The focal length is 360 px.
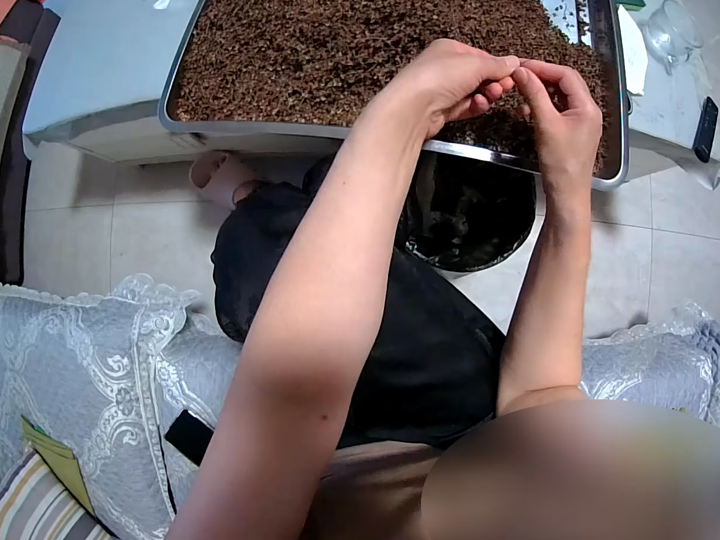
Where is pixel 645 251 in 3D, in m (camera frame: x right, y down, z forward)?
(0.837, -0.052, 0.823)

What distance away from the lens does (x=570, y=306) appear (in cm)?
30.4

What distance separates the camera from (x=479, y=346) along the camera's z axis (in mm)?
367

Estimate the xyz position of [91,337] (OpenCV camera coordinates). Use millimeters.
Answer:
(-456, 112, 478)

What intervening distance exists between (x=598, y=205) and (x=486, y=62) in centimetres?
80.1

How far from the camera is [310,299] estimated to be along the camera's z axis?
23.3cm

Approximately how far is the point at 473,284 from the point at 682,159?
0.571m

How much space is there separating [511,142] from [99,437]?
778 millimetres

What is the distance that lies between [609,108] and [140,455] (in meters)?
0.926

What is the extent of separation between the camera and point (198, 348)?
55.7cm

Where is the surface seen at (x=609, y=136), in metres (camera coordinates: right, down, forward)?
(0.319, -0.176, 0.363)

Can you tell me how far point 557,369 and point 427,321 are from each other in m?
0.147

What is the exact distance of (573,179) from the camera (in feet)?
0.853

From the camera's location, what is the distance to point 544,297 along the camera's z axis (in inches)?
12.35

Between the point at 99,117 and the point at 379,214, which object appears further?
the point at 99,117

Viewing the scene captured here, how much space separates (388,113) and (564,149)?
0.152 m

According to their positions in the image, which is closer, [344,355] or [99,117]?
[344,355]

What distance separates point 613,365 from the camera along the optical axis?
0.496 metres

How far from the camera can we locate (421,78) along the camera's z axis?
23.3 centimetres

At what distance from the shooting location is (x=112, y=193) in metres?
0.841
